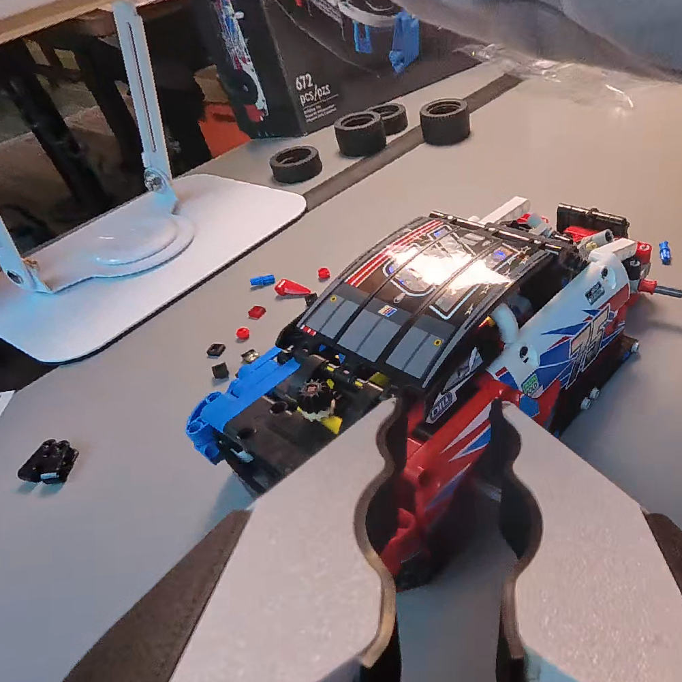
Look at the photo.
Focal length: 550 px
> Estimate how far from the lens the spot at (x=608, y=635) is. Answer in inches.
It's roughly 2.4 inches from the lens.
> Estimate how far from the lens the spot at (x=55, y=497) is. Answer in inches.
It's roughly 11.3 inches from the lens.
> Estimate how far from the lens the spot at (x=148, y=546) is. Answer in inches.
It's roughly 9.7 inches from the lens.
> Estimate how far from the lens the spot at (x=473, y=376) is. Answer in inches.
It's roughly 8.1 inches from the lens.
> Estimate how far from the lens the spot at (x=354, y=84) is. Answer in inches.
It's roughly 24.1 inches from the lens.
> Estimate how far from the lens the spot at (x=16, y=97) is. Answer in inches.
It's roughly 71.4 inches from the lens.
